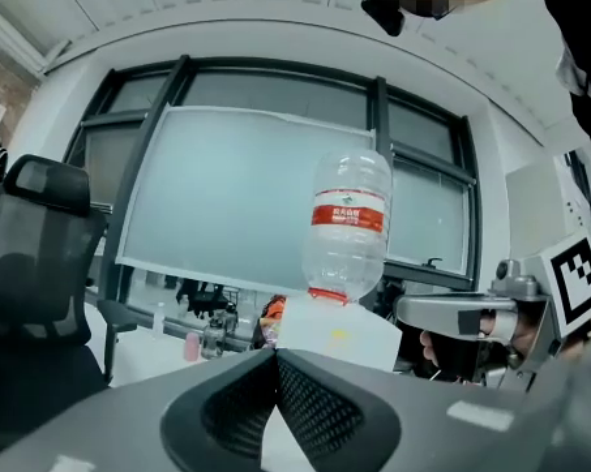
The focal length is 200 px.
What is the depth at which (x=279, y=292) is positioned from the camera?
1.117 m

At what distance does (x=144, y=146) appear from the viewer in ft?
3.606

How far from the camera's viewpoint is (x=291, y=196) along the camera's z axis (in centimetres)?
121.4

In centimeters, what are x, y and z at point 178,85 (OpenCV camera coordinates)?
(-90.8, -126.6, 124.8)

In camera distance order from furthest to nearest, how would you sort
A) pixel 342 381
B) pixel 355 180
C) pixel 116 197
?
pixel 116 197 → pixel 355 180 → pixel 342 381

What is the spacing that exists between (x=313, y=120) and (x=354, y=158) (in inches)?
38.60

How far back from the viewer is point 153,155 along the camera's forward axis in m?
1.160

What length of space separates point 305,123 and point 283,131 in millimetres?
170

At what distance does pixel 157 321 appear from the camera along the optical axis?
86.2 cm

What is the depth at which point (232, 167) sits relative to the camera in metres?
1.203

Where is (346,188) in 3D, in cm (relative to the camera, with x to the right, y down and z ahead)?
(13.3, -12.5, 51.0)

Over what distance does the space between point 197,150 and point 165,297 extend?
1037mm

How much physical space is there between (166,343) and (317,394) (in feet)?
3.839

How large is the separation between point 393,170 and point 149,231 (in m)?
1.711

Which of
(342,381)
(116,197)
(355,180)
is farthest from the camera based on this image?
(116,197)

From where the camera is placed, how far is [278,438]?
372 mm

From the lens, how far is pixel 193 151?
1193mm

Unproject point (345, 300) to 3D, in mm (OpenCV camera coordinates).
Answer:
(125, 158, 469)

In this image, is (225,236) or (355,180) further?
(225,236)

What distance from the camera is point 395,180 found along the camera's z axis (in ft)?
4.312

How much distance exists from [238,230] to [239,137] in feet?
2.104

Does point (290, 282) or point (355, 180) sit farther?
point (290, 282)

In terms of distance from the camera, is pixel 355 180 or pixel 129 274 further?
pixel 129 274
